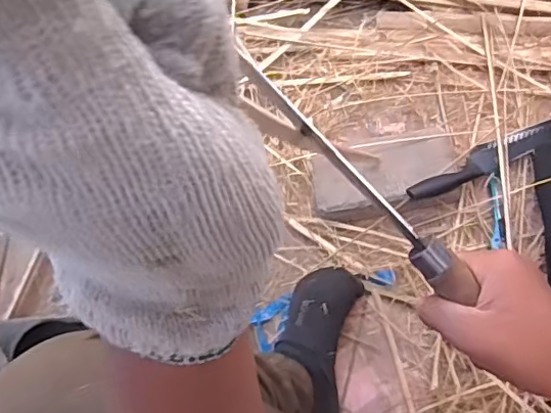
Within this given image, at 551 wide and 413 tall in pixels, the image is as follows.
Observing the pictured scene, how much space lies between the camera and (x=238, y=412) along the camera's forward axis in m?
0.247

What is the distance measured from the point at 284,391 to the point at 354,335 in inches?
6.86

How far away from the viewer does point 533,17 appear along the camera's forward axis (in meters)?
0.832

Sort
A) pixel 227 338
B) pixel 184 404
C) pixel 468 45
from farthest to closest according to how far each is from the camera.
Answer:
1. pixel 468 45
2. pixel 184 404
3. pixel 227 338

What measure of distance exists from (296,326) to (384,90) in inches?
15.85

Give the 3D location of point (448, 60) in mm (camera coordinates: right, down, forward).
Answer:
(277, -233, 866)

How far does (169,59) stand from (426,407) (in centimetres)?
70.2

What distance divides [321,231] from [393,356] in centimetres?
20.2

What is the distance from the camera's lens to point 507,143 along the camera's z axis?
781 mm

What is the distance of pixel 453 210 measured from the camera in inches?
31.79

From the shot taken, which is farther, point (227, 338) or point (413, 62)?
point (413, 62)

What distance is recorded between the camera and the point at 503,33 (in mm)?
830

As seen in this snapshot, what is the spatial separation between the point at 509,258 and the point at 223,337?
0.245 meters

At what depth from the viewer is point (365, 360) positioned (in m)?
0.781

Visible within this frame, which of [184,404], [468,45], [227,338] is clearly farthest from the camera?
[468,45]

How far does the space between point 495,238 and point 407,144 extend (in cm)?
18.4

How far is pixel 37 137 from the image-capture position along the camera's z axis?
11.3 cm

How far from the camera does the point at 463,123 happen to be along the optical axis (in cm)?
86.1

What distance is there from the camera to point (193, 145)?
124 millimetres

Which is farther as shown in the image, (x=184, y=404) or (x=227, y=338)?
(x=184, y=404)

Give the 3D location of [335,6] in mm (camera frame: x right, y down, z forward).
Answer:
(106, -342, 957)

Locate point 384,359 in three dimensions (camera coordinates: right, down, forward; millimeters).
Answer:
(152, 207, 767)
